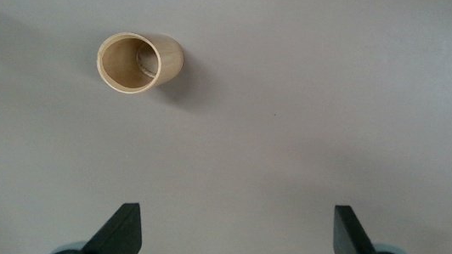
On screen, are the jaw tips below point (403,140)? Yes
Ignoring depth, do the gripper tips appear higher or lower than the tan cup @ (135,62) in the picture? Lower
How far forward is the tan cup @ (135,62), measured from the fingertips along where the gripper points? Roughly 39.5 centimetres
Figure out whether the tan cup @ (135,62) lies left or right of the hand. Left
